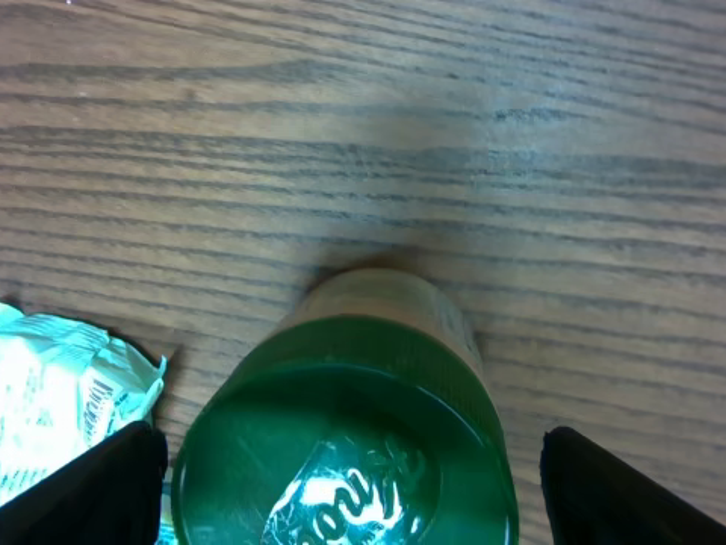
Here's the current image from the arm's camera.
### The pale green packet located at (59, 383), relative to the gripper: left side or right side?
left

### What is the forward (approach-axis) distance from the jaw tips to the pale green packet located at (59, 383), in mm?
62

